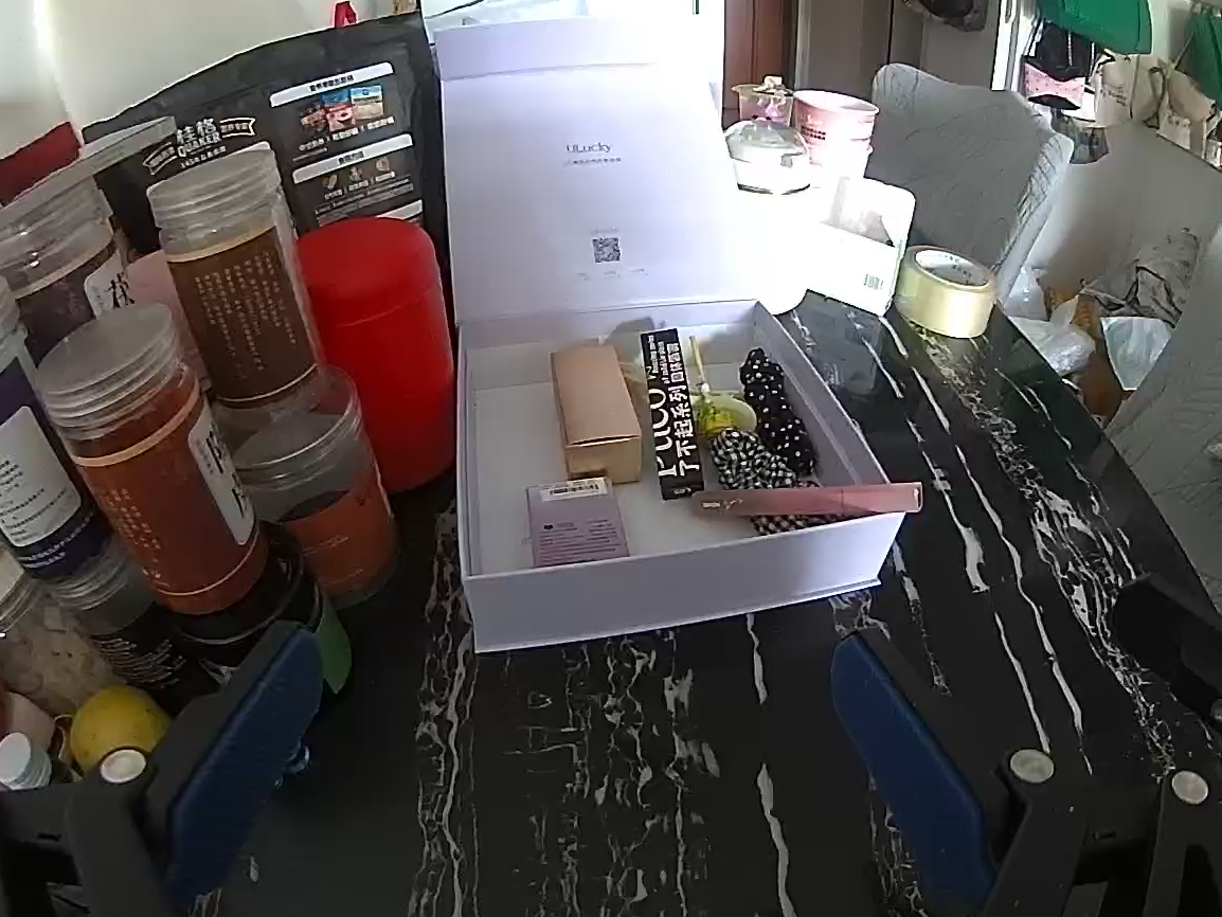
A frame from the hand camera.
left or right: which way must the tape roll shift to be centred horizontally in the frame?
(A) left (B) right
(A)
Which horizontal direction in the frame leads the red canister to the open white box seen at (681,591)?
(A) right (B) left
(A)
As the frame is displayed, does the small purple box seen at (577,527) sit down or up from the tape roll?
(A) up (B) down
(B)
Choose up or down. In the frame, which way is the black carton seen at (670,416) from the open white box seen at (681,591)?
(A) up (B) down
(A)
